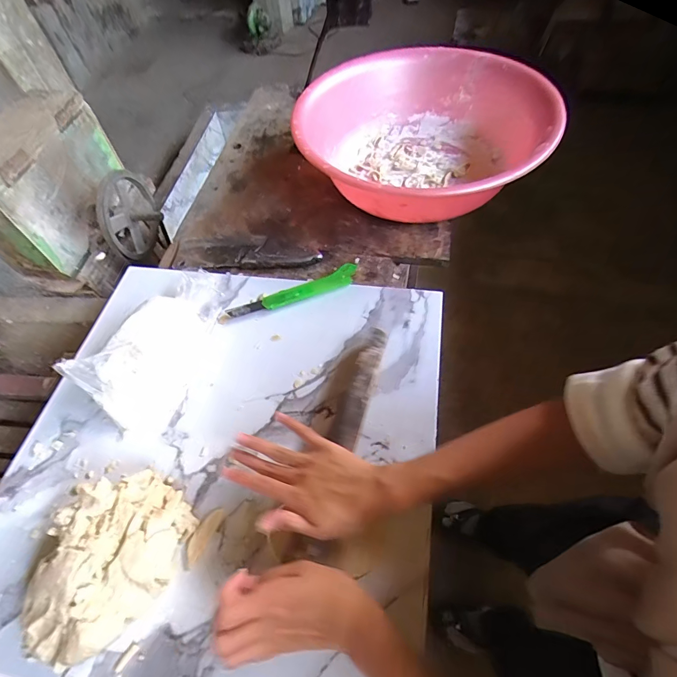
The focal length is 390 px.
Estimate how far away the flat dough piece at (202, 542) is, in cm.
40.5
